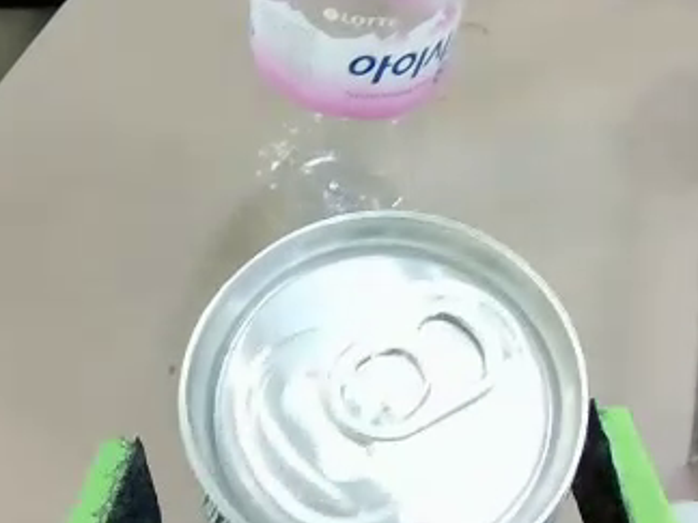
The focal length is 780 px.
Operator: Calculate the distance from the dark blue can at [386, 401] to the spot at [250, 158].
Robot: approximately 196 mm
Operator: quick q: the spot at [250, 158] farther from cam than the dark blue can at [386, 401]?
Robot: yes
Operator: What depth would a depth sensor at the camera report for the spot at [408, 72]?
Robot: approximately 188 mm
